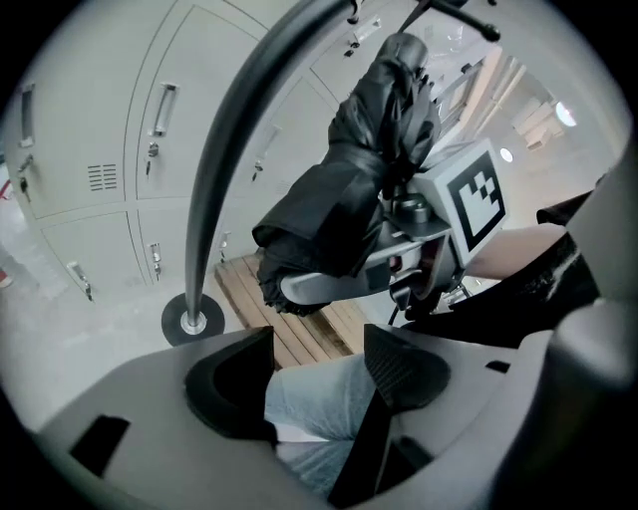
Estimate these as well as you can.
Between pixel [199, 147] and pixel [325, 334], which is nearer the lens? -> pixel [199, 147]
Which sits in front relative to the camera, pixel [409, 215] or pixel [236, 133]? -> pixel [409, 215]
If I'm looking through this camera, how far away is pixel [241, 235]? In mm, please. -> 660 mm
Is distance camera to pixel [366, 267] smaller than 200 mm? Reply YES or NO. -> YES
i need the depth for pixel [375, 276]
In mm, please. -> 106 mm
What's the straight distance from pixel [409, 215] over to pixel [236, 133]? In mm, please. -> 191 mm
